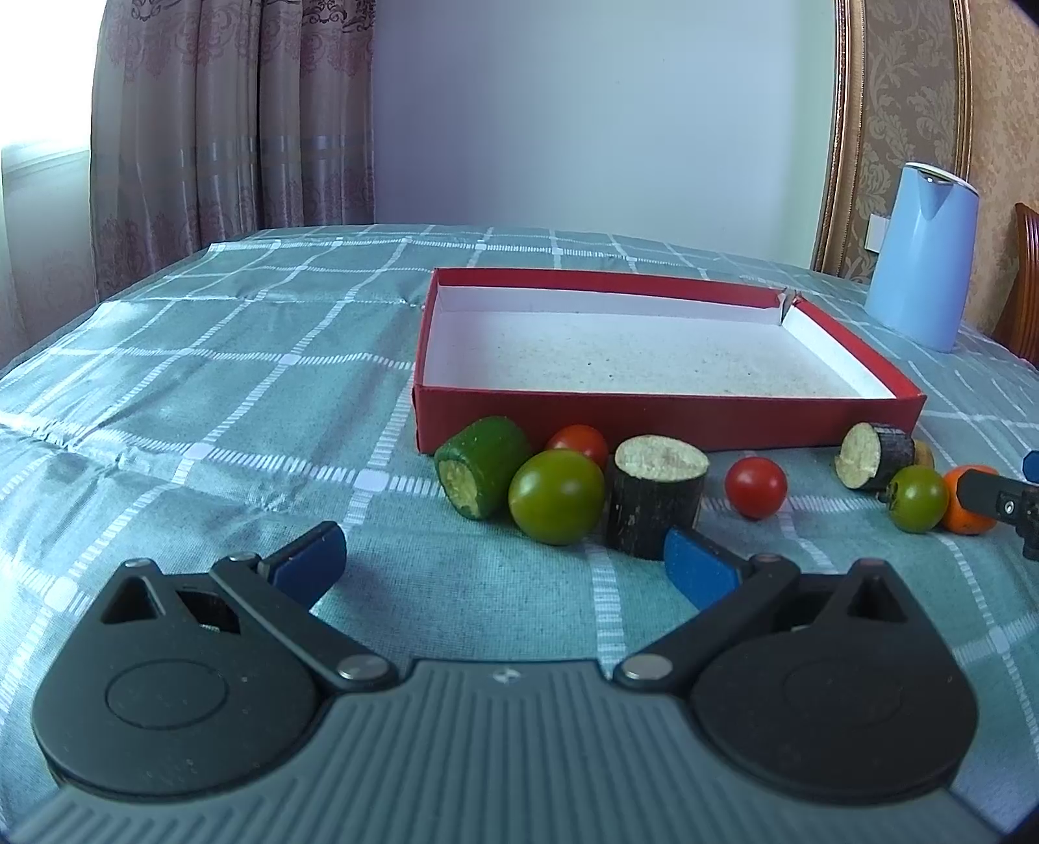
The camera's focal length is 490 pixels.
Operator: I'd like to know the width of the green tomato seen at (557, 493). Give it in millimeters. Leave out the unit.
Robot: 32
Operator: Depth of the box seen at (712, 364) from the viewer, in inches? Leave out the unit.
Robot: 12.4
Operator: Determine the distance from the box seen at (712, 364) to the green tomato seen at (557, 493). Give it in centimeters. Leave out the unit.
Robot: 21.1
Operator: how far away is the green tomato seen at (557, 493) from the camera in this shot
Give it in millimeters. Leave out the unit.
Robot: 157
